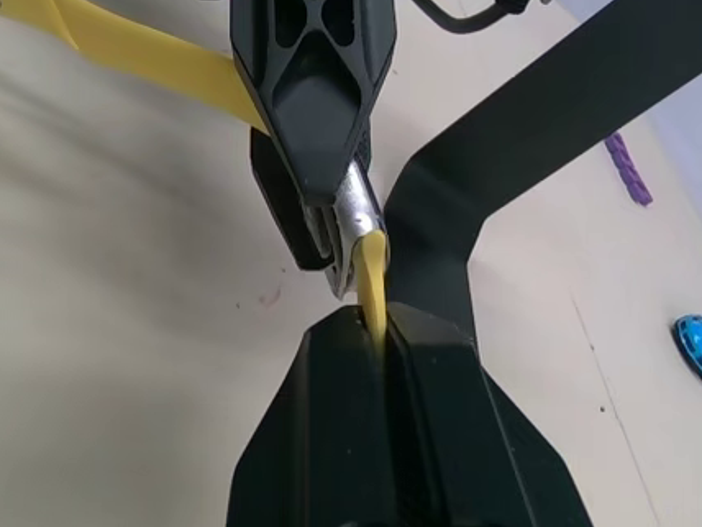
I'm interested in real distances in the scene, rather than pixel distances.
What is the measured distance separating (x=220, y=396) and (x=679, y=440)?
309mm

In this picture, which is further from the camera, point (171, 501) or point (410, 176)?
point (410, 176)

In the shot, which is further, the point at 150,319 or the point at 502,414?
the point at 150,319

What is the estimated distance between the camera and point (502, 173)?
0.285 meters

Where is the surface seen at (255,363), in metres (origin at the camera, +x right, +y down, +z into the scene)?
(-0.029, 0.030, 0.191)

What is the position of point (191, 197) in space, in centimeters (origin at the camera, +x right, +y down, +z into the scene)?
(-5.2, -2.1, 20.9)

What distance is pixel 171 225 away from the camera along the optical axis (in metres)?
0.197

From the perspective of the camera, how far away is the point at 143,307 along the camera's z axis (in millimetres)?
174

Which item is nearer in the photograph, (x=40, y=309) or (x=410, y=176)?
(x=40, y=309)

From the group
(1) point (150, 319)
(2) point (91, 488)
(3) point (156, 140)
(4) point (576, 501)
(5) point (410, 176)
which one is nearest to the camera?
(4) point (576, 501)

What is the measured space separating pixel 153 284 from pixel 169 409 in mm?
37

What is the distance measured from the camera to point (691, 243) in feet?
2.141

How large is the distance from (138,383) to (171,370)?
0.011 meters

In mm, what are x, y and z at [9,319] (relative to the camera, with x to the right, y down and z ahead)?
(-80, 13, 146)

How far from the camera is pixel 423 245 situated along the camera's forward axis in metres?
0.283

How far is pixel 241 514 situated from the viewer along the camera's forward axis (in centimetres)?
6.4

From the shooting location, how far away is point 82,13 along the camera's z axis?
0.126 meters

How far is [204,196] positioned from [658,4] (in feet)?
0.544

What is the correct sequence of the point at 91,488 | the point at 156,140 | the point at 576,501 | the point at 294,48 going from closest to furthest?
the point at 576,501 → the point at 294,48 → the point at 91,488 → the point at 156,140

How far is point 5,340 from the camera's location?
14.3 centimetres

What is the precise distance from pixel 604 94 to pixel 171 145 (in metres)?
0.162

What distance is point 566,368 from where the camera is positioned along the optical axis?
1.078 feet

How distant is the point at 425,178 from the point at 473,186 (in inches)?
0.85
